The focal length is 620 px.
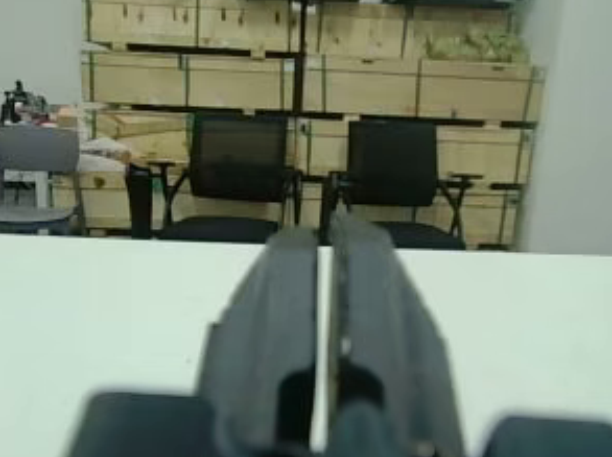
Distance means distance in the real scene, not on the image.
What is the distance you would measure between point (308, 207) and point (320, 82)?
576mm

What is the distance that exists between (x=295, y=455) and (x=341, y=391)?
1.8 centimetres

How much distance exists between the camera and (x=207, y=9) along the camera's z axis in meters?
2.937

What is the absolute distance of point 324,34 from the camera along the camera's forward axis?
2.919m

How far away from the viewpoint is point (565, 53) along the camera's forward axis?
249.5cm

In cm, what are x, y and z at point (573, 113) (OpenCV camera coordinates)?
(108.2, -46.1, 254.4)

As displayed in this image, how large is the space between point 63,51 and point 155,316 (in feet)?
14.238

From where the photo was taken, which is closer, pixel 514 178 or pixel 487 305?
pixel 487 305

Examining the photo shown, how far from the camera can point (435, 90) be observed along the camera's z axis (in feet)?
9.163

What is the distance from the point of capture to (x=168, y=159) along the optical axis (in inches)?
116.12

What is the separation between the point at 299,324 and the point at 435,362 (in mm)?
18

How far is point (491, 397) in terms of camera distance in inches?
12.79

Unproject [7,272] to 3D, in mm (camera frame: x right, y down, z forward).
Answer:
(-251, 37, 520)

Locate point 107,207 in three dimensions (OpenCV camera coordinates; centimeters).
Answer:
(-95.3, -9.7, 299.4)

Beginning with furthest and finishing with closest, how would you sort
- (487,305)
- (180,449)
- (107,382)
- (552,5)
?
(552,5), (487,305), (107,382), (180,449)

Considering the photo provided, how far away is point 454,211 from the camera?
9.121 feet

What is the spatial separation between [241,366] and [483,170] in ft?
9.357

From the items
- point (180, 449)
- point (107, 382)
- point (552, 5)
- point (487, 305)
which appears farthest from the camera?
point (552, 5)

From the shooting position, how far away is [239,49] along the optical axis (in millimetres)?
2939

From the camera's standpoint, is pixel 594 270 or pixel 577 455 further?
pixel 594 270

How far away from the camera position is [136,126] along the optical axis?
2964mm

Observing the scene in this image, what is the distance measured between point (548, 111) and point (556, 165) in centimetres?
22.5
